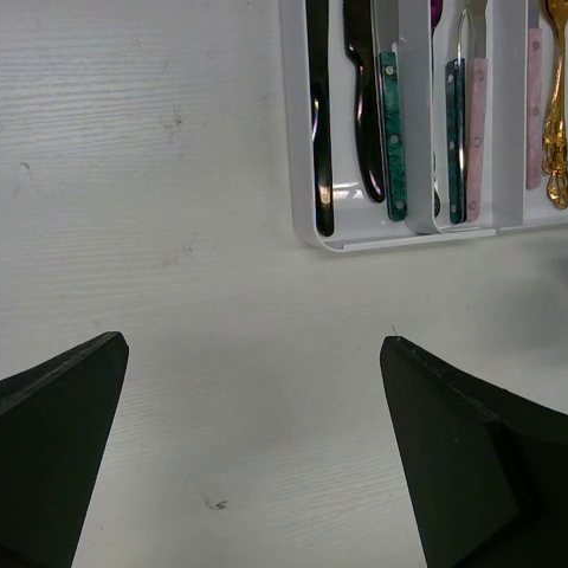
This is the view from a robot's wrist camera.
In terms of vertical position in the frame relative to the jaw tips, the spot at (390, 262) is further up.
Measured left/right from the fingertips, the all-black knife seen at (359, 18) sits 6.3 centimetres to the right.
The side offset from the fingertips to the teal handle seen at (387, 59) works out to 8.3 centimetres to the right.
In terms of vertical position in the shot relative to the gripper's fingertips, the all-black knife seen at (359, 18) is further up.
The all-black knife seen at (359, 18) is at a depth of 30.4 centimetres.
